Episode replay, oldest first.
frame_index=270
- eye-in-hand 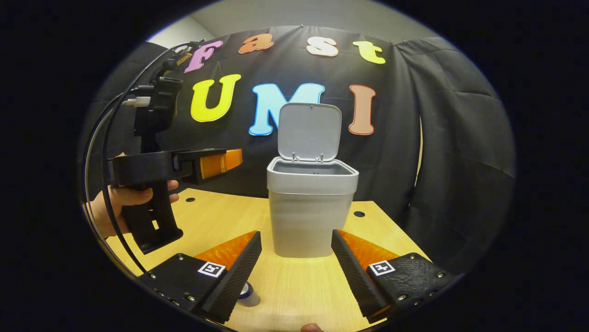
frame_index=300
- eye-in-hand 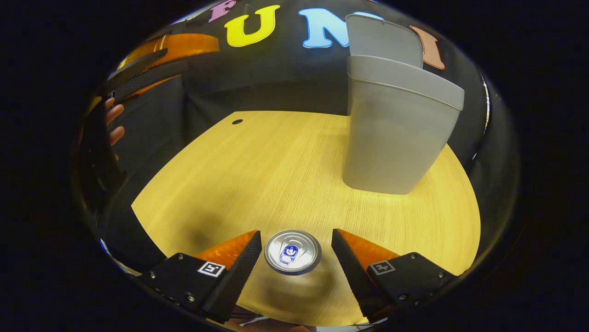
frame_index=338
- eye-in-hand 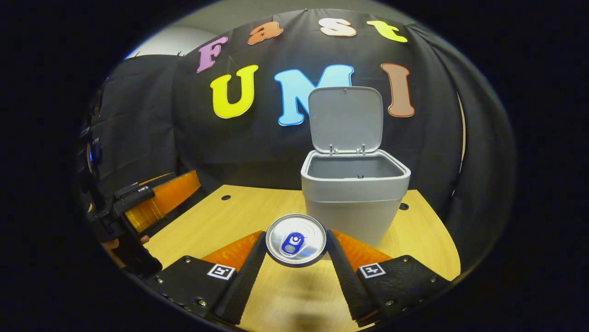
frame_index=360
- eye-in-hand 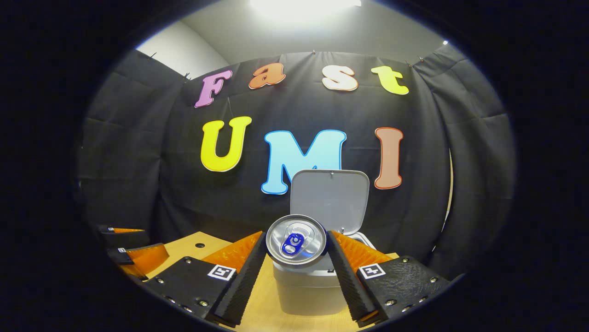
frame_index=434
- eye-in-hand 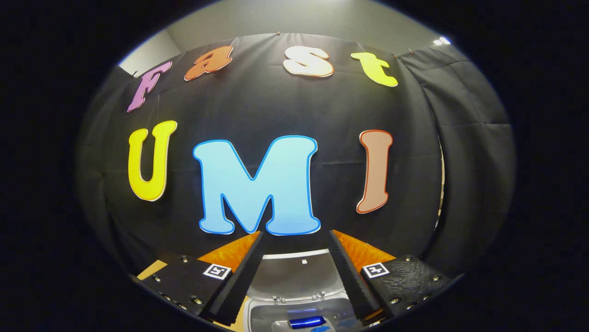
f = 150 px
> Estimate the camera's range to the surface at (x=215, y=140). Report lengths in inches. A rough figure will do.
13 in
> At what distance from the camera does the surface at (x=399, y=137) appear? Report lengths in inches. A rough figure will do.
16 in
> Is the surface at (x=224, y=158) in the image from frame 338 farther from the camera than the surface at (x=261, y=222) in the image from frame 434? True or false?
True
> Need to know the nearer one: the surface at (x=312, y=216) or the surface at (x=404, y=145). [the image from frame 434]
The surface at (x=312, y=216)
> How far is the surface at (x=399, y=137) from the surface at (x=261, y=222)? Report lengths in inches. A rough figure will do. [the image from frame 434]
22 in
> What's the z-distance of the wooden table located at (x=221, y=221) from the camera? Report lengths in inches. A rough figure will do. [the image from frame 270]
19 in
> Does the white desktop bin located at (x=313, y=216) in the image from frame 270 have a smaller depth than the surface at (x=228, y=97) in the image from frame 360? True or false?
True
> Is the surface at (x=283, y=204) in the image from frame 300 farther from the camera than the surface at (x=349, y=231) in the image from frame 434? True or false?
False
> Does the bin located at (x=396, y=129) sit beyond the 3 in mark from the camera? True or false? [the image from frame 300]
True
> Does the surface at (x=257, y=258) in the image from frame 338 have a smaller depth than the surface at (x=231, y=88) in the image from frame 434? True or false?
True
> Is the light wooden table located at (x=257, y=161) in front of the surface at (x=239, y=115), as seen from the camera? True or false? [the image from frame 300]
True
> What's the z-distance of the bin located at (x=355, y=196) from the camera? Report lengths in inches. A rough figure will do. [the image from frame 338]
9 in
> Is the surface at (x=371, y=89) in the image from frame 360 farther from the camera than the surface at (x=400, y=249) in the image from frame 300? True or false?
True
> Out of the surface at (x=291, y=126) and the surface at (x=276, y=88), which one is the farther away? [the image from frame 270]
The surface at (x=276, y=88)
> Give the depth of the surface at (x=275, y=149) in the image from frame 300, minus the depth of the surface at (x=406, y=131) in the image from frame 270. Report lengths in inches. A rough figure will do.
-8 in
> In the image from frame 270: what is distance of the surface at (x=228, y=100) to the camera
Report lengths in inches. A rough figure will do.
23 in
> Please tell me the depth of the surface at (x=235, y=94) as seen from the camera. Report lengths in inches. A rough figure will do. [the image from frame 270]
23 in
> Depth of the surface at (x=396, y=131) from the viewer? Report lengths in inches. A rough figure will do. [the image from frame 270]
25 in
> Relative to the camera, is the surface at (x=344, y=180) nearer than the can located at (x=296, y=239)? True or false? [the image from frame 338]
False
